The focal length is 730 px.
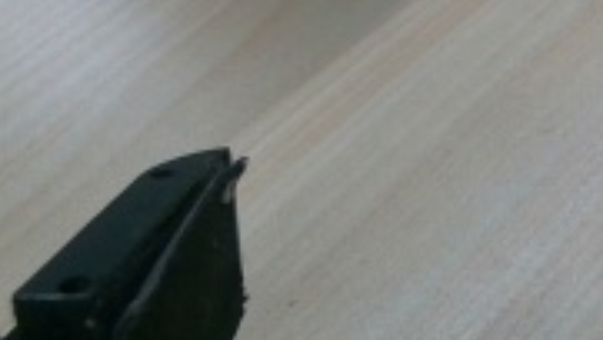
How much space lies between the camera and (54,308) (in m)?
0.07

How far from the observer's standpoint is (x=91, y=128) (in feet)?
0.67

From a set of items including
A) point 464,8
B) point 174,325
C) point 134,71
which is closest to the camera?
point 174,325

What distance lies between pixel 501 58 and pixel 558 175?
36 mm

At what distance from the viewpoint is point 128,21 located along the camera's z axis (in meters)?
0.22

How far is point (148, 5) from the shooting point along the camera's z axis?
224mm

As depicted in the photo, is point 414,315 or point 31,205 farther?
point 31,205

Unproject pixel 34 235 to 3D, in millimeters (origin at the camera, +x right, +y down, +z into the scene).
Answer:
(-62, 15, 189)

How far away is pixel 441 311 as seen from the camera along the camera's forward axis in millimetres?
143

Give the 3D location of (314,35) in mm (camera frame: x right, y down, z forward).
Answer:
(4, -36, 195)

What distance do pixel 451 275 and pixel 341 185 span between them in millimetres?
35

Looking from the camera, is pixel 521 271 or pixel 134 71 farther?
pixel 134 71

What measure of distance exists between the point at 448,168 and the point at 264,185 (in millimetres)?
43

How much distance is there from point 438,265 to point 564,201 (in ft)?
0.10

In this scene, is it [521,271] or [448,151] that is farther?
[448,151]

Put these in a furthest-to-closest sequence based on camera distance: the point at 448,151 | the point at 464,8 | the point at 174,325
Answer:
the point at 464,8, the point at 448,151, the point at 174,325

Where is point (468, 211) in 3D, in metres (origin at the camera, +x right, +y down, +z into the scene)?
(0.036, 0.009, 0.152)

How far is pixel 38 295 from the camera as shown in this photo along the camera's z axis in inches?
2.80

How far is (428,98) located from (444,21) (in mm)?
25

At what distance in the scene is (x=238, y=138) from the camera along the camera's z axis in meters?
0.18

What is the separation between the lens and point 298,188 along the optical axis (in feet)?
0.56

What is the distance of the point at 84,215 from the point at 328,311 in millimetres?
70

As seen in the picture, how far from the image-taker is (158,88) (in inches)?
8.01
